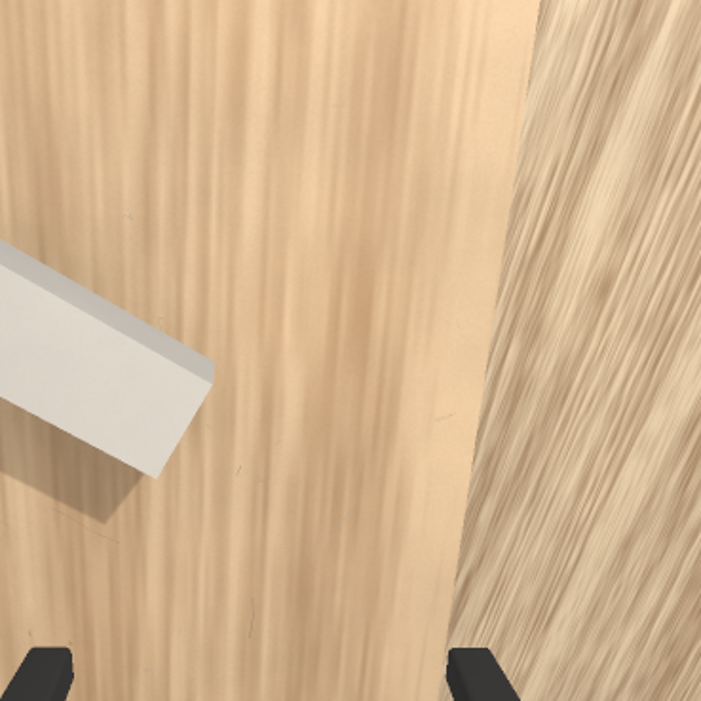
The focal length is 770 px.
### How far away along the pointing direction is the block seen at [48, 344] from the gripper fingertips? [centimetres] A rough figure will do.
4 cm

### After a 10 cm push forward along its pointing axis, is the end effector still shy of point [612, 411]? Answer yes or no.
No

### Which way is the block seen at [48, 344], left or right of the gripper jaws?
Left

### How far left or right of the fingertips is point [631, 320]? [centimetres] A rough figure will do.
Right by 10 cm

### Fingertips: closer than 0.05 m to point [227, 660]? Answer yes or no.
No

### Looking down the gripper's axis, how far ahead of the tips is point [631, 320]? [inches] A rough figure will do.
3 in

